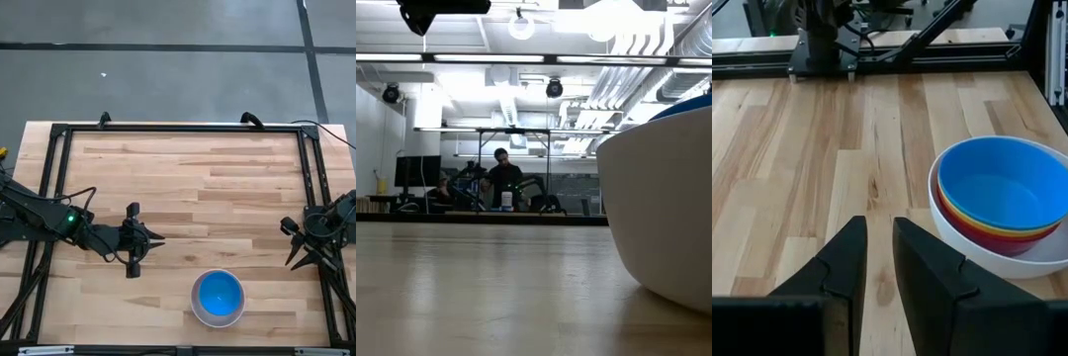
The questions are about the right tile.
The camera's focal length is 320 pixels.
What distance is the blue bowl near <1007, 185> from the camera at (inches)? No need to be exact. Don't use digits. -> Fifteen inches.
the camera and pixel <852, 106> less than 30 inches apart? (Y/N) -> Y.
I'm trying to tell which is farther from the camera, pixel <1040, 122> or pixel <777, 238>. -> Pixel <1040, 122>.
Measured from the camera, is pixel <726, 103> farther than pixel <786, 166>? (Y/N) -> Y.
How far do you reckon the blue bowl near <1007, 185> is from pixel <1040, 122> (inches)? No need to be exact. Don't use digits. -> Seven inches.
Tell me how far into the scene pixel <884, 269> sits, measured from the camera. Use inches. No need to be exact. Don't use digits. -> Thirteen inches.
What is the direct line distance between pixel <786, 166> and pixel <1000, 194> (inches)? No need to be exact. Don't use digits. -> Eleven inches.
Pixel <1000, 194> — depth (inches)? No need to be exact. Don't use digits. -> Fourteen inches.
